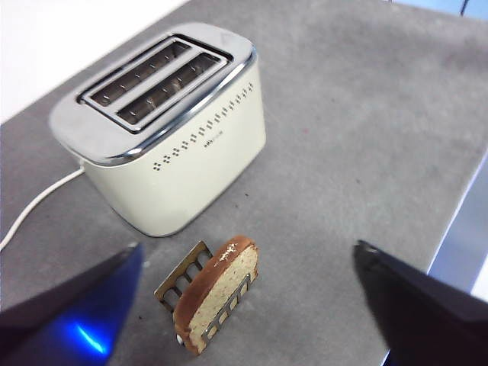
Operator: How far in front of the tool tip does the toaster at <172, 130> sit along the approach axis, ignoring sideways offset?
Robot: approx. 0.248m
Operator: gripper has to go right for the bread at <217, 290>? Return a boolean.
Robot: false
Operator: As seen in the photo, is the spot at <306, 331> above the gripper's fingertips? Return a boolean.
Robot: false
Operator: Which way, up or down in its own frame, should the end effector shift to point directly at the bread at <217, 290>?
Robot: down
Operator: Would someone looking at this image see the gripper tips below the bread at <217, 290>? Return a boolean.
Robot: false
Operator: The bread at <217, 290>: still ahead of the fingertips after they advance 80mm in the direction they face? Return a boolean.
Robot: true
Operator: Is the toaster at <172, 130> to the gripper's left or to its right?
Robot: left
